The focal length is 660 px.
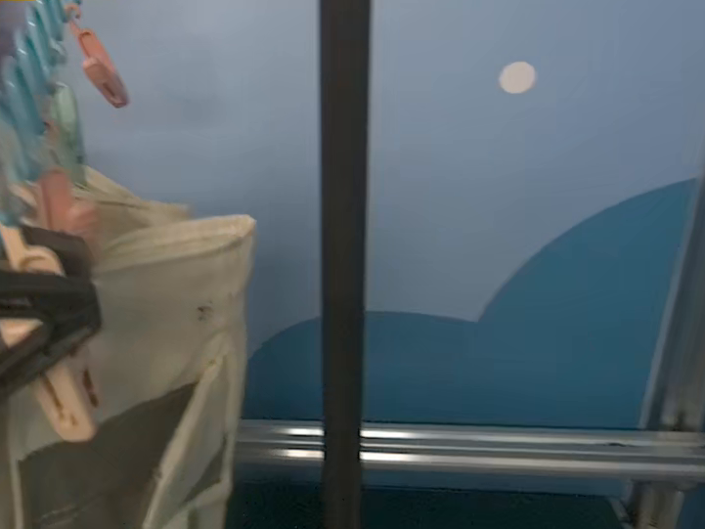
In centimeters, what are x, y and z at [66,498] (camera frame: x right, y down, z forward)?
(-13.5, 10.2, 28.8)

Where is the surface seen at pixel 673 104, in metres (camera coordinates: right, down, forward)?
(0.239, -0.117, 0.578)

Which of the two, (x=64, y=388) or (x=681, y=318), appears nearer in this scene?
(x=64, y=388)

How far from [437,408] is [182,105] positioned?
1.250 ft

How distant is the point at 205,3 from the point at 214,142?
10.9 centimetres

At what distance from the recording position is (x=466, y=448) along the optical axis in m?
0.66

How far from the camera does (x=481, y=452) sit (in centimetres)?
65.5

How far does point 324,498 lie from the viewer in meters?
0.39

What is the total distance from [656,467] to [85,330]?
1.950ft

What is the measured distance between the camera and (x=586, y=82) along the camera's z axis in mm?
568

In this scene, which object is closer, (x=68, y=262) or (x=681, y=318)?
(x=68, y=262)

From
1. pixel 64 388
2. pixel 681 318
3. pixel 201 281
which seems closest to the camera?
pixel 64 388

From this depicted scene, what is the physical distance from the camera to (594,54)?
559 millimetres

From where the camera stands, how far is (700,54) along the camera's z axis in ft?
1.84

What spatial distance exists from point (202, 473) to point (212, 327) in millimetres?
94

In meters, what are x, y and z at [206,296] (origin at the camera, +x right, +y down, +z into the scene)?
(-0.074, 0.014, 0.315)

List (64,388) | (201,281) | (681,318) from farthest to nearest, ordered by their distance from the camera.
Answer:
1. (681,318)
2. (201,281)
3. (64,388)

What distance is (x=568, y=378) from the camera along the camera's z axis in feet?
2.26

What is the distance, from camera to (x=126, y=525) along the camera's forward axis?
1.086 feet

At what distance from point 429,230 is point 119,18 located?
1.051ft

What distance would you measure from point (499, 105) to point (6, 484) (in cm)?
45.9

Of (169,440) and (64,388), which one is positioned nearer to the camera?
(64,388)

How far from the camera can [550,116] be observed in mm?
578
